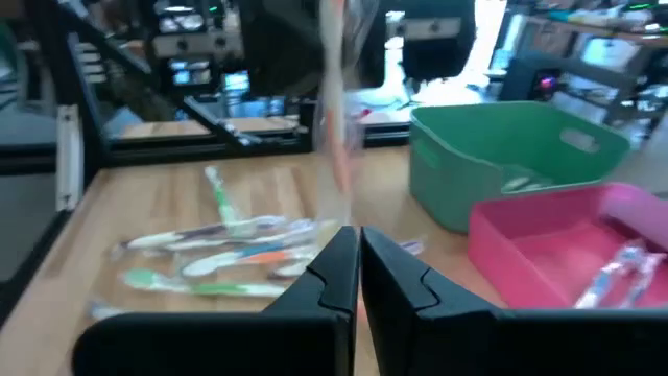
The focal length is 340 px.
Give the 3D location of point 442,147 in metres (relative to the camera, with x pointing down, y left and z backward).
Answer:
(-0.045, -0.132, -0.412)

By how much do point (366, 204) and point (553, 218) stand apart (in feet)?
0.817

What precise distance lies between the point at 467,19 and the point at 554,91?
3.659m

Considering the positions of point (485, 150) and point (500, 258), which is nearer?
point (500, 258)

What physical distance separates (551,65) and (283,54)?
3647 millimetres

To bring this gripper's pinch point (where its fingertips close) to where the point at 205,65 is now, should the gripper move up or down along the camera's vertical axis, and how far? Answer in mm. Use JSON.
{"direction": "up", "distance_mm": 87}

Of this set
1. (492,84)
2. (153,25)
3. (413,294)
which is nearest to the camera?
(413,294)

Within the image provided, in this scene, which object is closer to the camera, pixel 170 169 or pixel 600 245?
pixel 600 245

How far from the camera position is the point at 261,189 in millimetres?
516

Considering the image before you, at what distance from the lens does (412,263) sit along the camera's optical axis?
0.257ft

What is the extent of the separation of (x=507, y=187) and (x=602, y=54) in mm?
3291

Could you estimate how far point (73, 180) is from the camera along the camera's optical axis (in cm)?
47.2

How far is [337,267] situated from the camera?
76mm

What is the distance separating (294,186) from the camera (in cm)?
53.1

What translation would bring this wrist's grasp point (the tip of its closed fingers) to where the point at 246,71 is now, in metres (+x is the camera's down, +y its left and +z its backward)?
(-0.078, 0.055, -0.069)

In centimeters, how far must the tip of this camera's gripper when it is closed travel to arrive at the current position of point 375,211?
38.0

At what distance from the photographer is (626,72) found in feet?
8.661

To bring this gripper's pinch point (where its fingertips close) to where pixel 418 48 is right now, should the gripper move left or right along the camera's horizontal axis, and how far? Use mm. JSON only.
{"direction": "right", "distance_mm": 41}

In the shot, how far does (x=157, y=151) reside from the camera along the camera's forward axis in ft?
1.890

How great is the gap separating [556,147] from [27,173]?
841 mm

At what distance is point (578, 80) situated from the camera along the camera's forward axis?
307.9 centimetres

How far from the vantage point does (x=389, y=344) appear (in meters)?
0.076

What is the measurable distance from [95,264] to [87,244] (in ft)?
0.141

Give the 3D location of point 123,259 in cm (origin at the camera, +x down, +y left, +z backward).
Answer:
(8.3, 23.5, -38.1)

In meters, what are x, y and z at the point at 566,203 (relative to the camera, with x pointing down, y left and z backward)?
(0.023, -0.305, -0.441)

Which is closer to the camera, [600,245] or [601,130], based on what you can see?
[600,245]

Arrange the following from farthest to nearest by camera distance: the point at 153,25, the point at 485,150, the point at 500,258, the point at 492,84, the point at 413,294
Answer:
the point at 492,84, the point at 485,150, the point at 500,258, the point at 153,25, the point at 413,294
